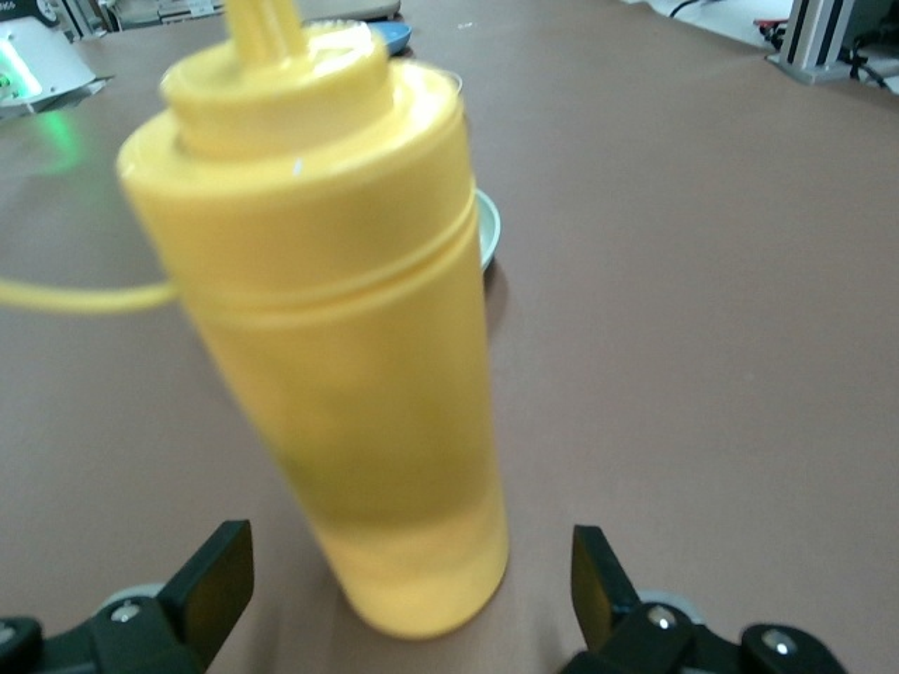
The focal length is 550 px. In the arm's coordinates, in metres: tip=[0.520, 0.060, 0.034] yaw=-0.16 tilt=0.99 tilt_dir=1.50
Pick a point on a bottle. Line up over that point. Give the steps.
Bottle: pixel (329, 323)
Spot straight below the gripper: (417, 536)
Offset right in the image ≈ 0.004 m
Offset up in the image ≈ -0.016 m (as if seen from straight overhead; perspective puts the point's pixel above the landing spot)
Image right, in the arm's axes = (cos(yaw), sin(yaw)) = (cos(-0.16), sin(-0.16)) = (0.987, -0.159)
Image up, in the arm's axes = (-sin(yaw), cos(yaw)) = (0.159, 0.987)
Move = offset right × image right + offset up × image up = 0.004 × (0.987, -0.159) + (-0.016) × (0.159, 0.987) = (0.001, -0.016) m
Goal = tip + move = (0.520, 0.060) + (0.001, -0.016) = (0.521, 0.044) m
Distance to move = √(0.001² + (-0.016)²) = 0.016 m
Lined up before the move (within 0.02 m)? 0.016 < 0.02, so yes
